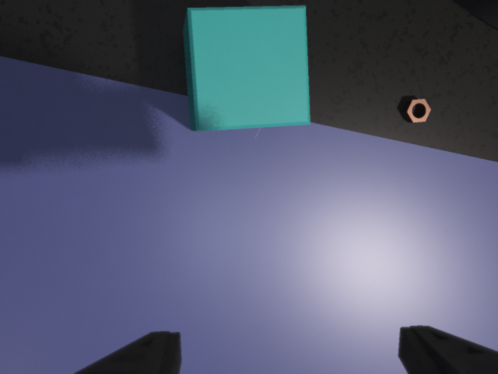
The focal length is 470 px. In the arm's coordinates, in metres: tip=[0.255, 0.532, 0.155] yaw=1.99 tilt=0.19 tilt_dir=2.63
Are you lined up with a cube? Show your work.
Cube: pixel (247, 67)
Going straight down, the gripper lands at: (227, 234)
Offset right in the image ≈ 0.003 m
Offset up in the image ≈ 0.065 m
Image right, in the arm's axes = (cos(yaw), sin(yaw)) = (cos(1.99), sin(1.99)) = (-0.407, 0.913)
Image up, in the arm's axes = (-sin(yaw), cos(yaw)) = (-0.913, -0.407)
Move = offset right * image right + offset up * image up = 0.003 * (-0.407, 0.913) + 0.065 * (-0.913, -0.407) = (-0.061, -0.024) m
Target = tip + move = (0.255, 0.532) + (-0.061, -0.024) = (0.194, 0.508) m
Length of the move = sqrt((-0.061)^2 + (-0.024)^2) = 0.066 m
Lined up (within 0.02 m)? 0.066 >= 0.02, so no
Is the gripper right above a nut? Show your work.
Nut: pixel (422, 109)
Going straight down, the gripper lands at: (227, 234)
Offset right in the image ≈ 0.087 m
Offset up in the image ≈ 0.051 m
Image right, in the arm's axes = (cos(yaw), sin(yaw)) = (cos(1.99), sin(1.99)) = (-0.407, 0.913)
Image up, in the arm's axes = (-sin(yaw), cos(yaw)) = (-0.913, -0.407)
Move = offset right * image right + offset up * image up = 0.087 * (-0.407, 0.913) + 0.051 * (-0.913, -0.407) = (-0.082, 0.059) m
Target = tip + move = (0.255, 0.532) + (-0.082, 0.059) = (0.173, 0.591) m
Length of the move = sqrt((-0.082)^2 + 0.059^2) = 0.101 m
Lined up (within 0.02 m)? 0.101 >= 0.02, so no
